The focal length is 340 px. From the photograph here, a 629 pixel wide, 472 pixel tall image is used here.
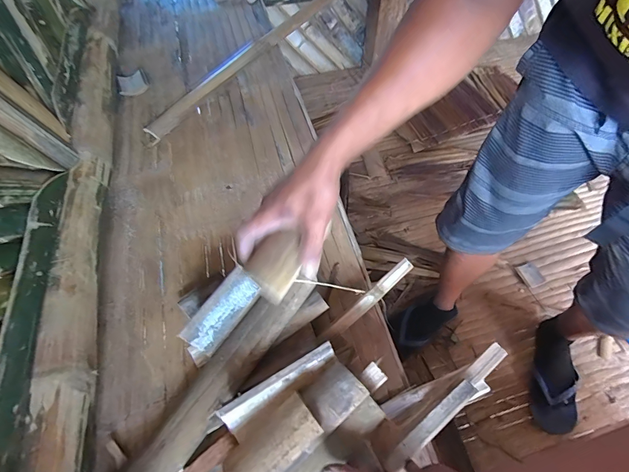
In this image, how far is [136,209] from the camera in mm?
671

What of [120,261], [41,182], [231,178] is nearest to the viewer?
[41,182]

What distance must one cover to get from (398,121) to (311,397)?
31.7cm

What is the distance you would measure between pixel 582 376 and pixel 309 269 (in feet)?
3.246

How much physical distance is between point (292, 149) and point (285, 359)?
0.450 meters

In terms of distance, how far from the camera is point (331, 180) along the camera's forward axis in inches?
13.20

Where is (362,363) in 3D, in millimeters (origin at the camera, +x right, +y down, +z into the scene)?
(70, 186, 499)

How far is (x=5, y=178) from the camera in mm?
468

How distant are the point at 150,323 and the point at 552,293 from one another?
1122mm

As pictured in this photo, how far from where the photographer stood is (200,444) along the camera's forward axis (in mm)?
423

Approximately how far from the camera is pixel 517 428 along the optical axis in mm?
850

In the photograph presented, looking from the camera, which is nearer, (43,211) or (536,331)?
(43,211)

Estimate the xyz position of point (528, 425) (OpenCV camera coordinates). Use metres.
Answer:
(0.536, 0.476, 0.858)

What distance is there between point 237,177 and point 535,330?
0.932 meters

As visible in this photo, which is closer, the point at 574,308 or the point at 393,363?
the point at 393,363

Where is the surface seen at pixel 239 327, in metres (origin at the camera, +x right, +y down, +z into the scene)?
(-0.107, 0.132, 0.493)

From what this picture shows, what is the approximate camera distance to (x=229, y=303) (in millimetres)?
501

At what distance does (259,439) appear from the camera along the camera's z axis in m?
0.370

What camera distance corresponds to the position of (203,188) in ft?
2.255

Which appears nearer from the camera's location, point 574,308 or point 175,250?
point 175,250

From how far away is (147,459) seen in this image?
0.424 meters

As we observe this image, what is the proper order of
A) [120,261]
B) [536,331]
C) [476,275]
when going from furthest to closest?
[536,331] → [476,275] → [120,261]

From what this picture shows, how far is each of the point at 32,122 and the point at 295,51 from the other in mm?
1404
